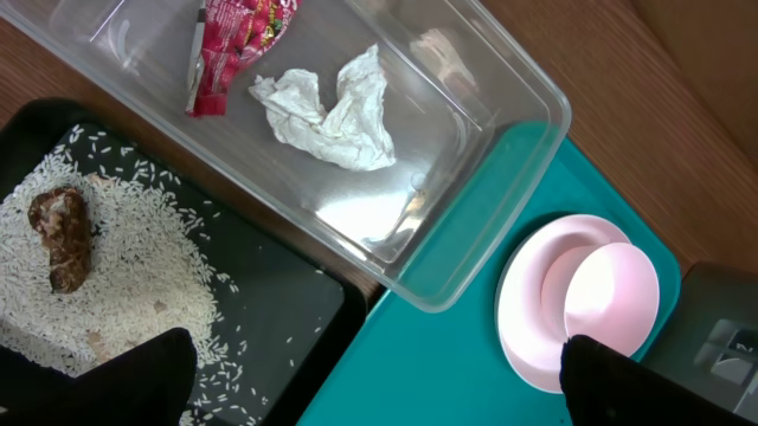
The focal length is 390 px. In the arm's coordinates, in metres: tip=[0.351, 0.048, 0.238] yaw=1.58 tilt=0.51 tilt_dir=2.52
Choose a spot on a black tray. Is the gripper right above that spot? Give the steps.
Black tray: at (293, 303)
Where the gripper would land: (290, 238)
Error right in the picture: about 0.002 m
Error up in the picture: about -0.056 m
Picture right, in the arm's axes = (cos(yaw), sin(yaw)) = (cos(1.58), sin(1.58)) = (-0.009, 1.000)
Picture up, in the arm's axes = (-sin(yaw), cos(yaw)) = (-1.000, -0.009)
Move = error right * picture right + error up * picture up = 0.002 * (-0.009, 1.000) + (-0.056) * (-1.000, -0.009) = (0.056, 0.003) m
Goal = tip + move = (0.351, 0.048) + (0.056, 0.003) = (0.407, 0.051) m
Distance to move = sqrt(0.056^2 + 0.003^2) = 0.056 m
Lined up (within 0.02 m)? 0.056 >= 0.02, so no
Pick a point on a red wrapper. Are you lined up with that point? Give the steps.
Red wrapper: at (243, 25)
Where the gripper would land: (290, 238)
Error right in the picture: about -0.036 m
Error up in the picture: about 0.159 m
Picture right, in the arm's axes = (cos(yaw), sin(yaw)) = (cos(1.58), sin(1.58)) = (-0.009, 1.000)
Picture up, in the arm's axes = (-sin(yaw), cos(yaw)) = (-1.000, -0.009)
Move = error right * picture right + error up * picture up = -0.036 * (-0.009, 1.000) + 0.159 * (-1.000, -0.009) = (-0.159, -0.037) m
Goal = tip + move = (0.351, 0.048) + (-0.159, -0.037) = (0.192, 0.011) m
Distance to move = sqrt((-0.159)^2 + (-0.037)^2) = 0.163 m
Lined up (within 0.02 m)? 0.163 >= 0.02, so no
